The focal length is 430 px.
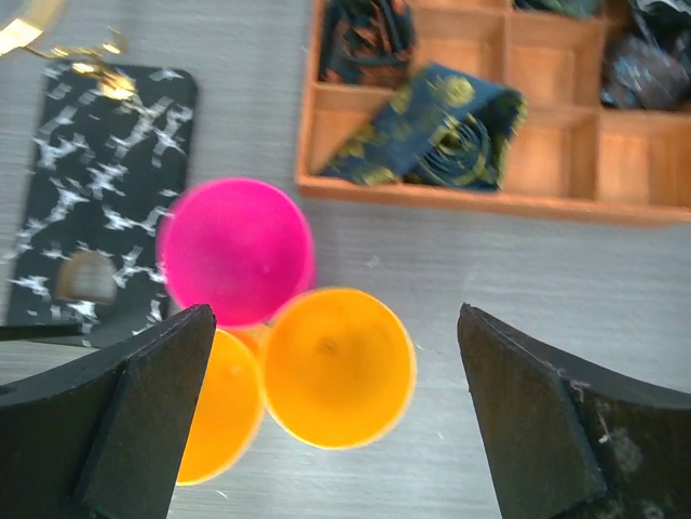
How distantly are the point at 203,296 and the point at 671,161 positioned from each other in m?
0.42

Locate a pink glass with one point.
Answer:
[235,250]

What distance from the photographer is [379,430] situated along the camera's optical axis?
0.23 meters

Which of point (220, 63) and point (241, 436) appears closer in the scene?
point (241, 436)

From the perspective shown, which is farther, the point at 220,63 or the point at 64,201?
the point at 220,63

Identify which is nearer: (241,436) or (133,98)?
(241,436)

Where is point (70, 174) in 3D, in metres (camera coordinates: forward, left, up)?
(0.383, 0.245, 0.082)

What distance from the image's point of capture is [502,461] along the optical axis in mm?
109

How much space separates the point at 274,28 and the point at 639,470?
0.46 m

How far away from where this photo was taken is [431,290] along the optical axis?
1.299ft

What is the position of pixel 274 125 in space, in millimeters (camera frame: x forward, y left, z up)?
(411, 63, 134)

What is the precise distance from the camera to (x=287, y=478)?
37.7 cm

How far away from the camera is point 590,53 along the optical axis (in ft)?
1.27

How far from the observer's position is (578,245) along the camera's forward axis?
40.2cm

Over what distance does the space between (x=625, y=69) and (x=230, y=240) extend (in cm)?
33.9

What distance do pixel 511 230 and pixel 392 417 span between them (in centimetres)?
25.0

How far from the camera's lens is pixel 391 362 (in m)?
0.24

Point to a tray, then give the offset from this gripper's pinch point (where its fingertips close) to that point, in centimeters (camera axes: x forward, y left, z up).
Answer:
(487,200), offset (20.6, -12.6, 7.1)

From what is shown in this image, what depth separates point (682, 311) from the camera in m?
0.40
